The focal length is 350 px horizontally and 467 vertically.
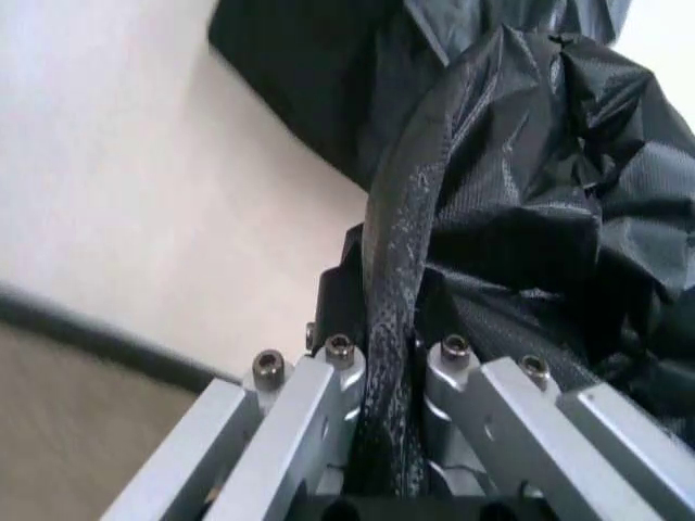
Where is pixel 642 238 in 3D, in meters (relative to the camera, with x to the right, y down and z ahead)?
(0.126, -0.009, 0.151)

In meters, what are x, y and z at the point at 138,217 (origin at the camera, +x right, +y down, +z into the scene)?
(-0.234, -0.039, 0.392)

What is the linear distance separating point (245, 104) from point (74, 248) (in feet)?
0.797

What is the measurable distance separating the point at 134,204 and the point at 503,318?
0.385 metres

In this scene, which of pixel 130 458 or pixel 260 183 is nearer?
pixel 260 183

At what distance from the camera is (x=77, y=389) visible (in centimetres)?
46.0

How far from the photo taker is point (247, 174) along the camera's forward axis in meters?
0.385

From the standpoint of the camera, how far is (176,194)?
0.385m

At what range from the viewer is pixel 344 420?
3.44 inches

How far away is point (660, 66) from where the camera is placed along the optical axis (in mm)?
377

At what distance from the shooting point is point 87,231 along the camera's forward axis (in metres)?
0.391

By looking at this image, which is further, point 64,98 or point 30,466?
point 30,466

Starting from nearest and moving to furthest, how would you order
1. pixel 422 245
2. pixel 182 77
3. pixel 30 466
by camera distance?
pixel 422 245, pixel 182 77, pixel 30 466

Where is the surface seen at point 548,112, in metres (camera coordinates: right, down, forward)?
(0.084, -0.048, 0.147)

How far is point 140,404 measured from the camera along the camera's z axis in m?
0.508

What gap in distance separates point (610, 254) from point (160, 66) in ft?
1.137

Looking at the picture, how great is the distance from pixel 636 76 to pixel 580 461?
0.477 ft

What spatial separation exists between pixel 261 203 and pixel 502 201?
12.40 inches

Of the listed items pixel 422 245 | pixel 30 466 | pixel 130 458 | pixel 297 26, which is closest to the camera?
pixel 422 245

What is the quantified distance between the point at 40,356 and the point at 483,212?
1.812ft

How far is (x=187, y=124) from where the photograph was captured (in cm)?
34.4

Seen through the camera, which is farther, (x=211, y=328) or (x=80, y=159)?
(x=211, y=328)

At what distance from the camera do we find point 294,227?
1.424 ft
